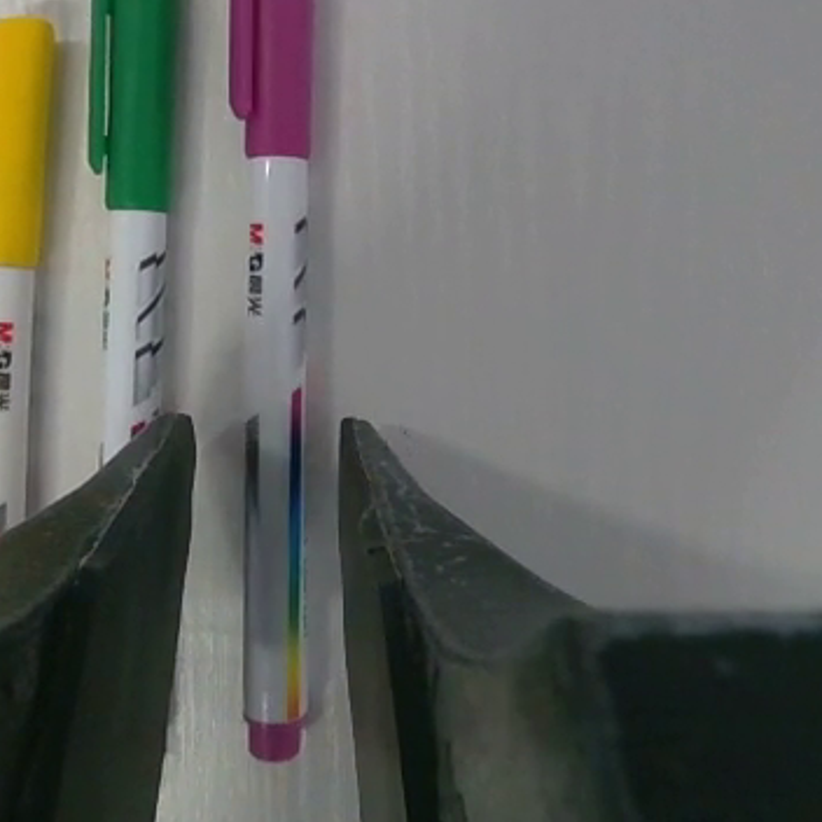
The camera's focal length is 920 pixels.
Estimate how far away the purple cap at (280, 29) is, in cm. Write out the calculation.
Real span: about 1.3 cm
Edge pixels: (229, 28), (310, 31)
Apparent span = sqrt((310 - 229)^2 + (31 - 28)^2) = 81 px
Depth = focal length * real span / apparent span = 920 * 1.3 / 81 = 14.8 cm
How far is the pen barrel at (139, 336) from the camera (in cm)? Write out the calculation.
Real span: about 1.0 cm
Edge pixels: (103, 335), (163, 337)
Apparent span = sqrt((163 - 103)^2 + (337 - 335)^2) = 60 px
Depth = focal length * real span / apparent span = 920 * 1.0 / 60 = 15.3 cm
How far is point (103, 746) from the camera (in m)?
0.08
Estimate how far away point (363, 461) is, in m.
0.12
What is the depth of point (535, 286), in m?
0.15
